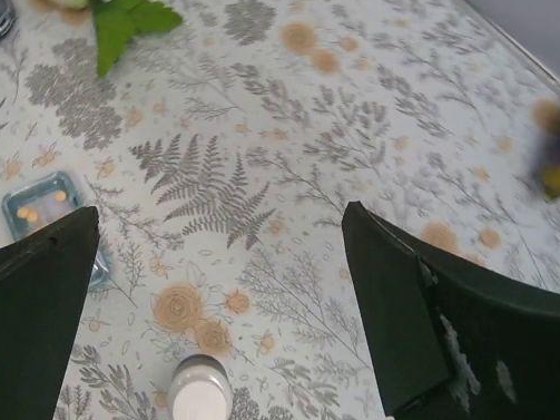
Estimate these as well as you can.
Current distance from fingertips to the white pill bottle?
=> 21.7 centimeters
